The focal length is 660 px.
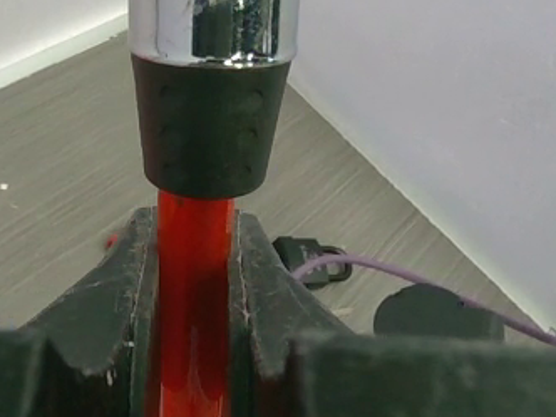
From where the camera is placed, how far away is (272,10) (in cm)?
8.9

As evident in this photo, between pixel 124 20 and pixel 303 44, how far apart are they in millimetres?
243

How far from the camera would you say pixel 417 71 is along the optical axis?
80.8 centimetres

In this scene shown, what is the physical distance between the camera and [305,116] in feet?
2.78

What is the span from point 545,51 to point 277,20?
0.69 m

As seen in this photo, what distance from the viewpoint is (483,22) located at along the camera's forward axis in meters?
0.73

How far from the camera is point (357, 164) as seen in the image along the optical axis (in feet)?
2.76

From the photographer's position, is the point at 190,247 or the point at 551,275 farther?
the point at 551,275

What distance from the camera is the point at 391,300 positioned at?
40.6cm

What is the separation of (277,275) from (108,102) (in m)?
0.67

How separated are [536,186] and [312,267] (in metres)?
0.29

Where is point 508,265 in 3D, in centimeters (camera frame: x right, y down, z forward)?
(28.4, 6.9, 86.6)

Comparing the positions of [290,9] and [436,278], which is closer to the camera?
[290,9]

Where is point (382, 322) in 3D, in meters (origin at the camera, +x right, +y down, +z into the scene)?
(0.059, 0.065, 0.398)

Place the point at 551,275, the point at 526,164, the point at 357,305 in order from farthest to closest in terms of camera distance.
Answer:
1. the point at 551,275
2. the point at 526,164
3. the point at 357,305

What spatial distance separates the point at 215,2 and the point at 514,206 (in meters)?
0.80

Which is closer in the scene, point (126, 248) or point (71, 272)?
point (126, 248)

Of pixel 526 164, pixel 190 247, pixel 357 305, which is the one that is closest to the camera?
pixel 190 247

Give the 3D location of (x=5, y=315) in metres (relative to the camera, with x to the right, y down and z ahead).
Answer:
(-0.242, 0.096, 0.568)

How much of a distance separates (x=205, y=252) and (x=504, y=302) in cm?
77.2

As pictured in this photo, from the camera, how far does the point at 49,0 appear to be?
68.0cm

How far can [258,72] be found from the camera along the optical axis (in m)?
0.09

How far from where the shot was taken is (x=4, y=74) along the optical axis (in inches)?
27.33
